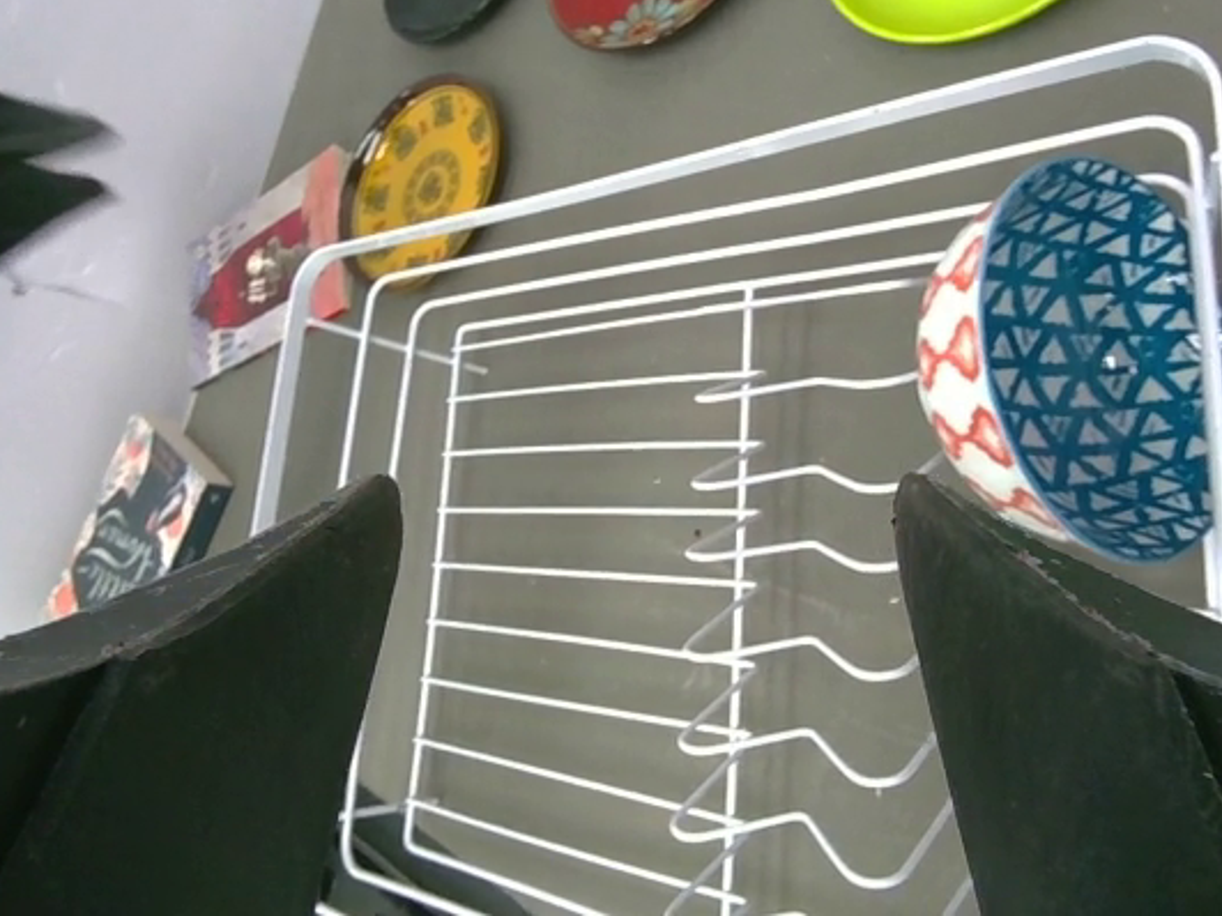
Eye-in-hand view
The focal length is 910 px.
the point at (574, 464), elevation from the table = 0.0 cm.
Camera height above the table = 35.5 cm.
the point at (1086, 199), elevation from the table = 7.4 cm.
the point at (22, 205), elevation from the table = 20.6 cm.
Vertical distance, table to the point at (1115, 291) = 4.1 cm.
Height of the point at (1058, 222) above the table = 7.0 cm.
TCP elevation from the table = 23.4 cm.
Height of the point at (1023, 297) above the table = 5.7 cm.
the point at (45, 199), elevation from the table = 19.8 cm.
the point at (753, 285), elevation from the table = 0.0 cm.
